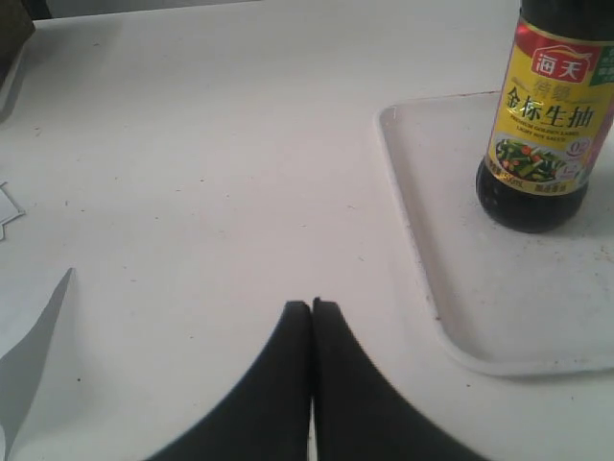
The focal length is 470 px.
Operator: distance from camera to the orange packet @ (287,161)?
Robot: I don't see the orange packet anywhere in the frame.
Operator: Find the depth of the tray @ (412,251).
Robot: about 12.0in
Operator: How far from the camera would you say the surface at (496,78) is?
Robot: about 18.2in
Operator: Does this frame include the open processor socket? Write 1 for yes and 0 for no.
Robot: 0
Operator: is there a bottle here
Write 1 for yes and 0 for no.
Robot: 1
